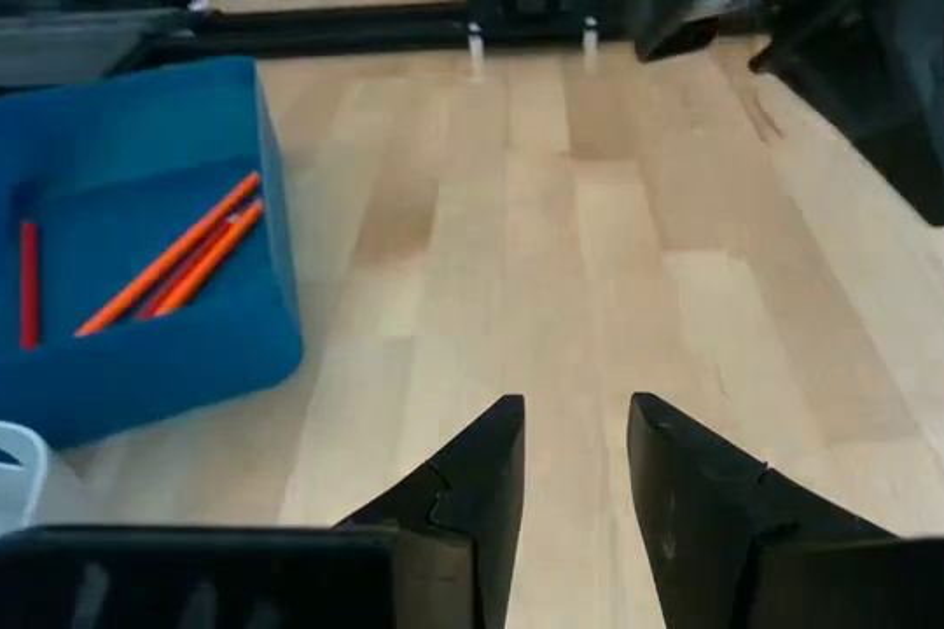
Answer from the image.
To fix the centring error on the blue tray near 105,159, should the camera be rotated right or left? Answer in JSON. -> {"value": "left"}
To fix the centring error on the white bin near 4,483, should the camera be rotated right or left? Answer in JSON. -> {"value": "left"}
